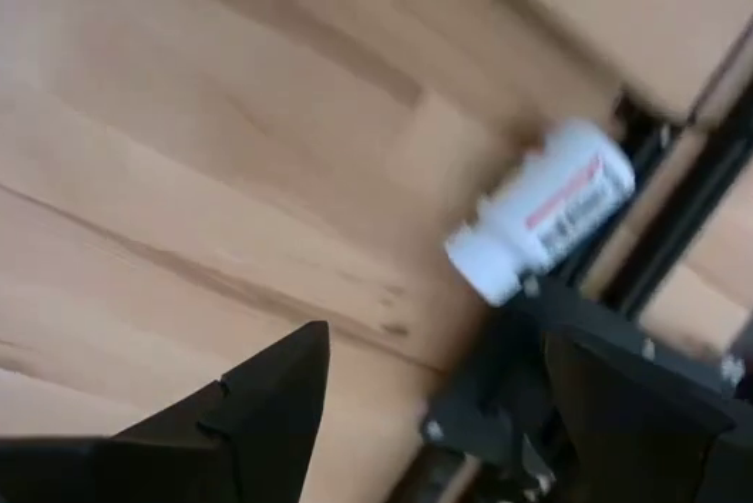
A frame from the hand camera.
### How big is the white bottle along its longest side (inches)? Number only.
3.7

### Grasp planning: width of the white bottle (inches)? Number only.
1.8

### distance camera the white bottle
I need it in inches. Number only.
8.7

